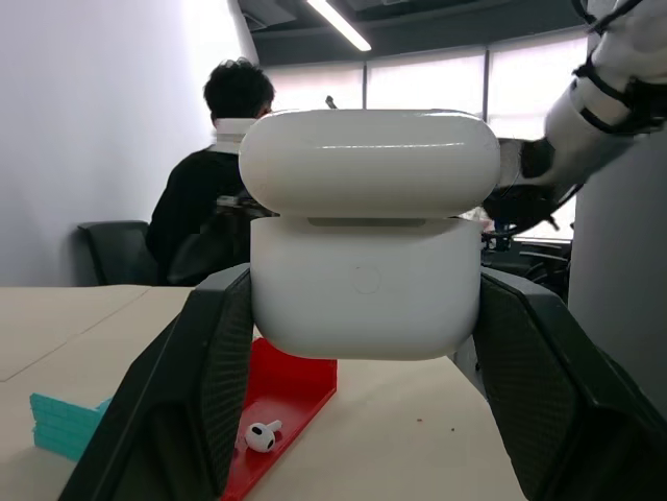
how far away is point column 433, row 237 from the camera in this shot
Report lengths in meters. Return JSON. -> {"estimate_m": 0.085}
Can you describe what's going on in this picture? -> A black two-fingered gripper is holding a glossy white earbud case with its lid partly open above a pale tabletop. On the table are a red tray with a white earbud in it and a teal object off to the left. Behind the table, a dark-haired person in black sits facing away near bright, shaded windows, and part of a white robot arm is visible on the right.
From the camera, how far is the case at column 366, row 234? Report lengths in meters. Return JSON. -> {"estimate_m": 0.086}
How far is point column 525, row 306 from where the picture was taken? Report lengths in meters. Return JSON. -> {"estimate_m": 0.074}
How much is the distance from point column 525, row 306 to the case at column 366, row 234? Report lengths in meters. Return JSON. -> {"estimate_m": 0.033}
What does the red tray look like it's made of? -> Plastic, by the look of it
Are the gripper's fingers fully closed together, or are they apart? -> Apart, gripping something between them
